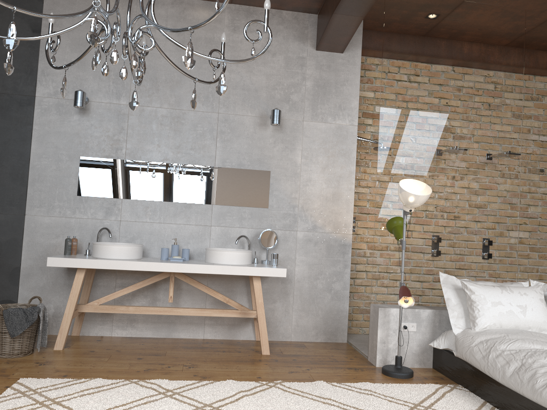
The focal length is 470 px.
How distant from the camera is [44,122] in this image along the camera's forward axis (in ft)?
14.8

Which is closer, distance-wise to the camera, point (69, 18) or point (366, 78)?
point (69, 18)

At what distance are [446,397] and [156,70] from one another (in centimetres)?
382

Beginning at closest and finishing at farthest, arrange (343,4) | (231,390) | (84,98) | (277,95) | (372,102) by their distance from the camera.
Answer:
(231,390) < (343,4) < (84,98) < (277,95) < (372,102)

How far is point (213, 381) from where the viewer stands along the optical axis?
3.34 meters

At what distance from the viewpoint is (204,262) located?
434 cm

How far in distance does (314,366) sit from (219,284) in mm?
1280

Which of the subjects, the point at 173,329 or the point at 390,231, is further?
the point at 173,329

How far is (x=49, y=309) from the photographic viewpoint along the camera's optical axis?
4.43 meters

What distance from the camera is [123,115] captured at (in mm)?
4606

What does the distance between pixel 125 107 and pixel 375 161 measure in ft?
9.02

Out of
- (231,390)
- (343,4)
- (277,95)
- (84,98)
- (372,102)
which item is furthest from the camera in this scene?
(372,102)

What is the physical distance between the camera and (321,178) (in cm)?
485

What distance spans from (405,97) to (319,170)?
3.58 feet

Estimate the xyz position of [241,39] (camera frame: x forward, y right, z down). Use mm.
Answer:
(4800, -322, -1675)

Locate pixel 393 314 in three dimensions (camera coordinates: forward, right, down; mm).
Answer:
(4027, 1020, 933)

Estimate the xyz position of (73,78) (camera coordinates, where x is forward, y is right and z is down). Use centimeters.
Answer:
(456, -192, -122)

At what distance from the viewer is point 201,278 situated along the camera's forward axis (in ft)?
15.2

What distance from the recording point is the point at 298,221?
4799 mm

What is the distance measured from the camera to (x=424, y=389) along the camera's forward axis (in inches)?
135

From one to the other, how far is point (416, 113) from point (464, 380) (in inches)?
90.9

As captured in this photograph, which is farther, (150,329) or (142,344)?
(150,329)

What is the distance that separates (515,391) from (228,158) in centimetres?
310
